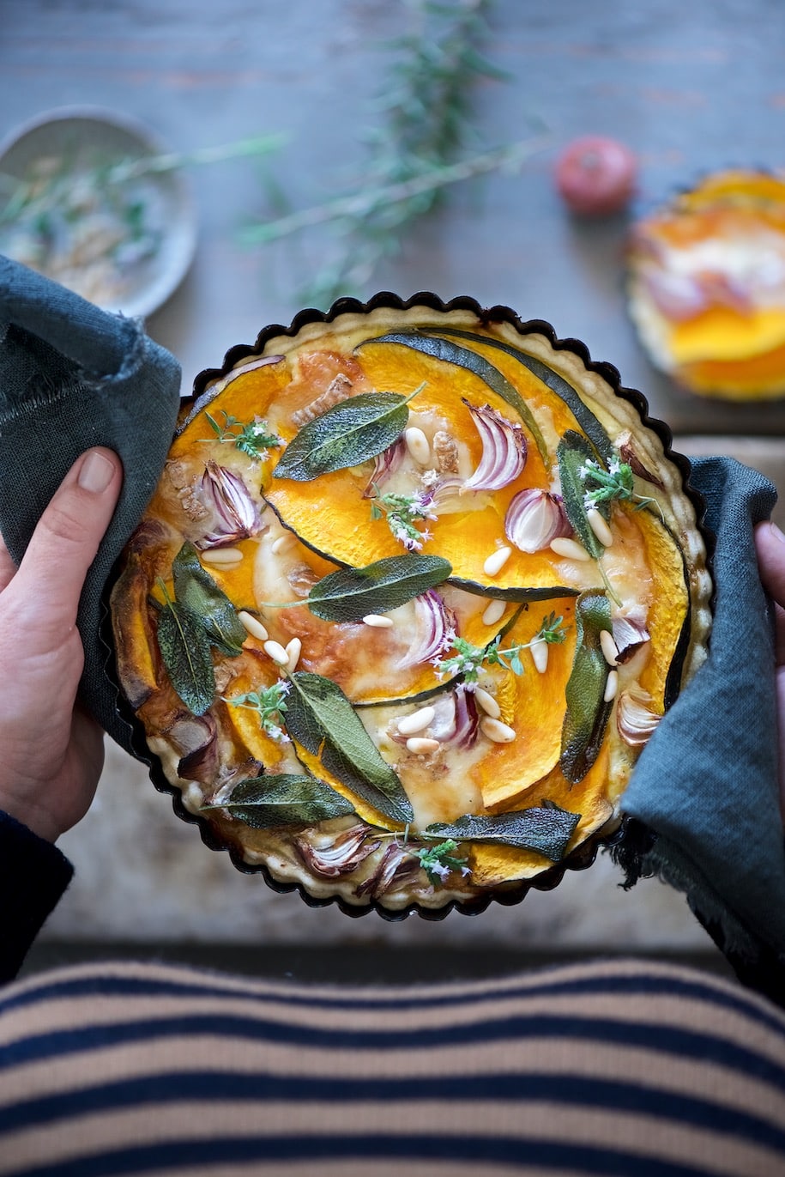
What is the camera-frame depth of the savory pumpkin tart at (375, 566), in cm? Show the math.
Opposite edges: (425, 294), (425, 916)
Actual size across the view: about 24.1 cm
Apparent size = 916 - 294 = 622 px
Focal length: about 1830 px
Depth = focal length * actual size / apparent size = 1830 * 24.1 / 622 = 70.9 cm
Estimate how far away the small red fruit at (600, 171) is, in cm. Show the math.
Opposite edges: (554, 176), (636, 176)
Actual size across the view: about 4.0 cm
Apparent size = 636 - 554 = 82 px
Depth = focal length * actual size / apparent size = 1830 * 4.0 / 82 = 89.3 cm
